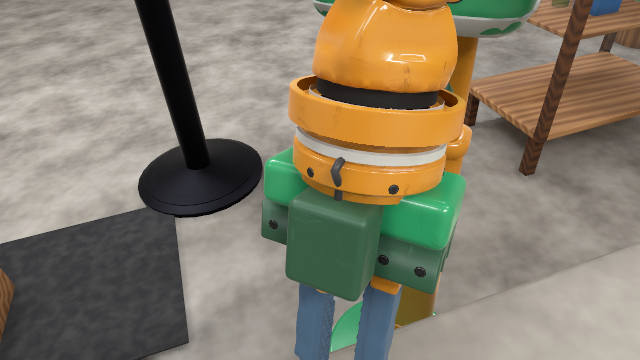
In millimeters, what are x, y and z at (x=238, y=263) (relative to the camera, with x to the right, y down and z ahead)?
(-315, 323, 1655)

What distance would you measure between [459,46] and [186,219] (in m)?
1.498

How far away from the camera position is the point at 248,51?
129.92 inches

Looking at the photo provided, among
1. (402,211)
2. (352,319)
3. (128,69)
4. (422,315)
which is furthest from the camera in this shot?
(128,69)

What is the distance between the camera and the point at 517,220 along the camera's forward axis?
69.07 inches

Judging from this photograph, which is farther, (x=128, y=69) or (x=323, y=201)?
(x=128, y=69)

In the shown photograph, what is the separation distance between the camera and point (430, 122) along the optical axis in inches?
5.70

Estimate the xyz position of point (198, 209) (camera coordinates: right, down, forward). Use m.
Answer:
(-0.531, 0.129, 1.871)

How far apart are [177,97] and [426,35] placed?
176.9 cm

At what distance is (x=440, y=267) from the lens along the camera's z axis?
6.57 inches

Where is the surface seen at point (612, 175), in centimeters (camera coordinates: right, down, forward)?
(132.7, -2.0, 194.1)

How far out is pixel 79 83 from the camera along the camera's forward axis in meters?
3.011

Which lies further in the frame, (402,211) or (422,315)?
(422,315)

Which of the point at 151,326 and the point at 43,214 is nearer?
the point at 151,326

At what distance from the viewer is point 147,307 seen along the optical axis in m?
1.506

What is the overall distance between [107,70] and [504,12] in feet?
10.850

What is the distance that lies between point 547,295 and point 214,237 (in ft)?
5.082

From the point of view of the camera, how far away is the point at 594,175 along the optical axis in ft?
6.391

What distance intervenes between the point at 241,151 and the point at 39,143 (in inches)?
47.92

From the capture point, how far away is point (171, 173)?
2.022 metres

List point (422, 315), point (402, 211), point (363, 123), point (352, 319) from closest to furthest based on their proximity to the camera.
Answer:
point (363, 123), point (402, 211), point (422, 315), point (352, 319)

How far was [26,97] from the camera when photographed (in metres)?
2.882

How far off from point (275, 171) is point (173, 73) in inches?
66.23
